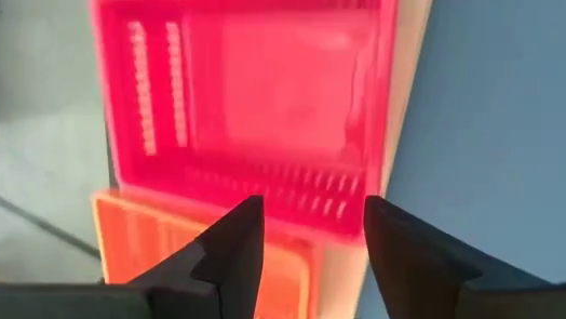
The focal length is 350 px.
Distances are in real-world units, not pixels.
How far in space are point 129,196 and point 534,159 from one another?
255 millimetres

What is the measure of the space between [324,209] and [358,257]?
0.067 meters

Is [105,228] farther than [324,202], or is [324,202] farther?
[105,228]

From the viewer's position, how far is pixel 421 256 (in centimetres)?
7.0

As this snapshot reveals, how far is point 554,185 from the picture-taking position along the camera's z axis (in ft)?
0.679

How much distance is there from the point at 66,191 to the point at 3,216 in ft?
2.553

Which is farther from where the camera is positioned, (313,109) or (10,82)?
(10,82)

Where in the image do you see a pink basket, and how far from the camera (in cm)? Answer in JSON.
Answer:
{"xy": [244, 97], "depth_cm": 23.7}

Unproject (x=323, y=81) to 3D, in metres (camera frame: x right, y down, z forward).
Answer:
(0.024, -0.047, 0.211)

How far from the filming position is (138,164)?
22.7 cm

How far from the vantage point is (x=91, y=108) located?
1.579 m

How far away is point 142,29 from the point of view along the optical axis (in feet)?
0.686

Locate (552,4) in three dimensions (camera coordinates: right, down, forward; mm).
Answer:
(145, -83, 184)

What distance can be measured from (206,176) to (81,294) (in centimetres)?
20.1

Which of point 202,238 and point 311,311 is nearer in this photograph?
point 202,238

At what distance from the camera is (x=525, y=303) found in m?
0.044

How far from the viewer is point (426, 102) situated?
225 millimetres

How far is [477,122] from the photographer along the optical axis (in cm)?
21.6
